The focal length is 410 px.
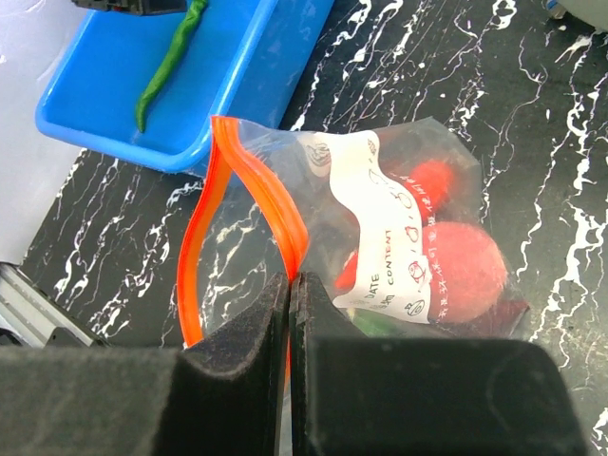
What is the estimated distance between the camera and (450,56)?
43.5 cm

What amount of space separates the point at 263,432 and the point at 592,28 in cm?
47.0

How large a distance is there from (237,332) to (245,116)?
365 millimetres

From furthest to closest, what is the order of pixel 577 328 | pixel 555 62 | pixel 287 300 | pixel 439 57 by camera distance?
pixel 439 57
pixel 555 62
pixel 577 328
pixel 287 300

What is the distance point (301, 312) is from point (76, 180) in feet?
2.192

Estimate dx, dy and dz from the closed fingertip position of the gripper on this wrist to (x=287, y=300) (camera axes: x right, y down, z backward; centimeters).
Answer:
(-0.1, 0.5, 1.5)

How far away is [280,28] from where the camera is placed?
1.427ft

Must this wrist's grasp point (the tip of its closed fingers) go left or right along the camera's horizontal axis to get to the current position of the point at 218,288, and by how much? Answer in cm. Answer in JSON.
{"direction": "left", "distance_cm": 9.4}

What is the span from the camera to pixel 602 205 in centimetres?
33.0

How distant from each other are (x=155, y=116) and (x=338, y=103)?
0.962 ft

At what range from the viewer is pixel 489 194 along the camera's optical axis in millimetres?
374

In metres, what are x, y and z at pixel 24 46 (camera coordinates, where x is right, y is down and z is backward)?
(-0.405, -0.263, -0.603)

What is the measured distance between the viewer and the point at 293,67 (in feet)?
1.587

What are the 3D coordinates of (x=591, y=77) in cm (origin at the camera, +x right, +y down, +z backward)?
(26.1, -13.7, -36.5)

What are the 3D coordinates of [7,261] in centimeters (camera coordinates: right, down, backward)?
(-48.4, 5.5, -67.7)

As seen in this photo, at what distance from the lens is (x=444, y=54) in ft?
1.442

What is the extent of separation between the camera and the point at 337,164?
0.185 metres

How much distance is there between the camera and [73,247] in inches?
24.11

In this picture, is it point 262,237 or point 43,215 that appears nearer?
point 262,237

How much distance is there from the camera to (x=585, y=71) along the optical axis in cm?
36.9

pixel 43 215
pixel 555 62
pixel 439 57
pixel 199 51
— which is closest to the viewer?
pixel 555 62

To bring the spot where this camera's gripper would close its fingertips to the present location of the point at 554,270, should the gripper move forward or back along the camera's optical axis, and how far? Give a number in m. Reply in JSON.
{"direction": "forward", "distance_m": 0.182}

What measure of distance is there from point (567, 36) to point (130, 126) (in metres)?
0.559

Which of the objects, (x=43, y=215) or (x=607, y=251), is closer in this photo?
(x=607, y=251)

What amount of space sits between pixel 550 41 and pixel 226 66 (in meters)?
0.397

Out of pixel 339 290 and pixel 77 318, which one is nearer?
pixel 339 290

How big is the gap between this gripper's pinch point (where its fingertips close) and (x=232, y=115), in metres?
0.293
